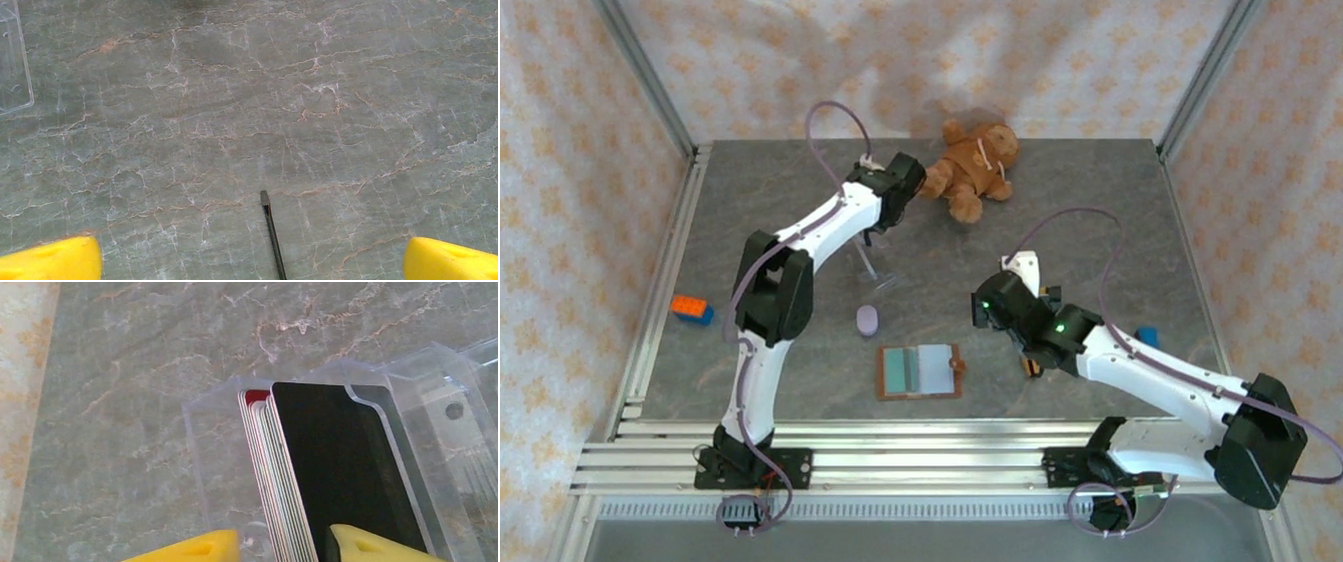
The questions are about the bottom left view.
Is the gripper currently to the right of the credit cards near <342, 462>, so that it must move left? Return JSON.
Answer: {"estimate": false}
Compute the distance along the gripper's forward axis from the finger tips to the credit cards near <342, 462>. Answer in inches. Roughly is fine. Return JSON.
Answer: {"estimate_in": 1}
